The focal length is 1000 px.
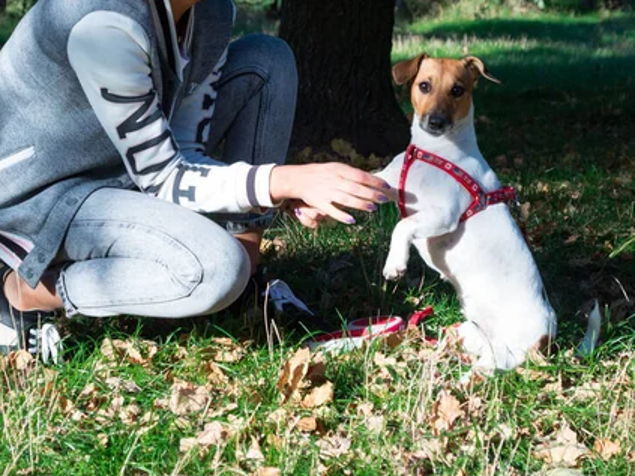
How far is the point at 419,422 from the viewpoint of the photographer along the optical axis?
261 centimetres

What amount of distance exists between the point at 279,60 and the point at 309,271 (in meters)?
0.95

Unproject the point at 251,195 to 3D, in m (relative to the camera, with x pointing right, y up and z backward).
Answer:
(-0.18, 0.11, -2.70)

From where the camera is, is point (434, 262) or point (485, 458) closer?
point (485, 458)

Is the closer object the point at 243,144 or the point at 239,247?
the point at 239,247

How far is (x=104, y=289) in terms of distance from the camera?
9.60 ft

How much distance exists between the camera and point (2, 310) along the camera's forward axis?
3.12m

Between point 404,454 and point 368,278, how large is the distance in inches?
54.7

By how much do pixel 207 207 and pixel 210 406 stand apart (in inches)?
21.8

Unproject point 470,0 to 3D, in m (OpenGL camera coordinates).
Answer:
(2.70, 4.18, -17.57)

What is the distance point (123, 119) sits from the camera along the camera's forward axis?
8.96 ft

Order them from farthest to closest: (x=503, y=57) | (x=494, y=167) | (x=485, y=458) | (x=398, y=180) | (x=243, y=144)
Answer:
1. (x=503, y=57)
2. (x=494, y=167)
3. (x=243, y=144)
4. (x=398, y=180)
5. (x=485, y=458)

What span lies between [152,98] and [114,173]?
1.43ft

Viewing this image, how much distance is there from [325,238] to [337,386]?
1395mm

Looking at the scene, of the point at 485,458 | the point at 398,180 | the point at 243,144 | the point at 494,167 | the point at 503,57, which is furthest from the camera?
the point at 503,57

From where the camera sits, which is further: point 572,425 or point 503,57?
point 503,57

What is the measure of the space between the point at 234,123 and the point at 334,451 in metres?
1.35

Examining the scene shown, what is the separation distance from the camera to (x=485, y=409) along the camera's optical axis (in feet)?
9.03

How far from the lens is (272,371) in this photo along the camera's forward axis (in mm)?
2909

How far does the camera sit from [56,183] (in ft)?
9.83

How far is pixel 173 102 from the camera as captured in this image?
3.05 meters

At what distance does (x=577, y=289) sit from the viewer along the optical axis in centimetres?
388

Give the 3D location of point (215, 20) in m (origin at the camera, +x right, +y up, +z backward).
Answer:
(-0.32, 0.69, -3.16)
